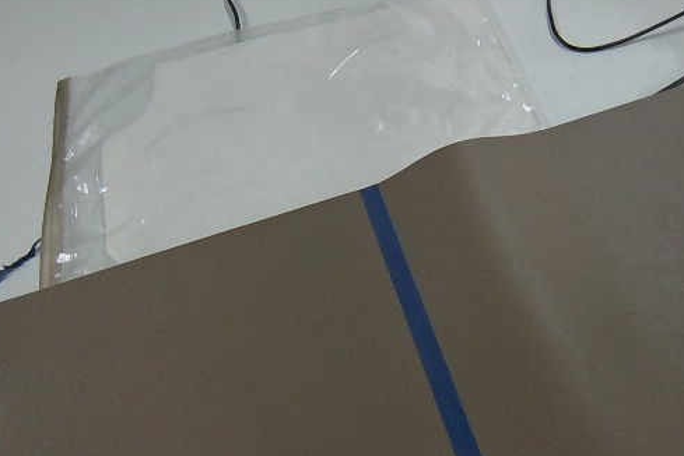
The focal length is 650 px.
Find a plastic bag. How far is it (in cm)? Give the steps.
Position in the image: (193, 141)
Opposite edges: (49, 185), (501, 44)
Apparent size = sqrt((501 - 49)**2 + (185 - 44)**2) = 473 px
Actual size ~ 37.5 cm
Depth = focal length * actual size / apparent size = 650 * 37.5 / 473 = 51.5 cm
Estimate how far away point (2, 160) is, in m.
0.518
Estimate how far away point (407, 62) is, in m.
0.536
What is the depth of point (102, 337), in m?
0.312
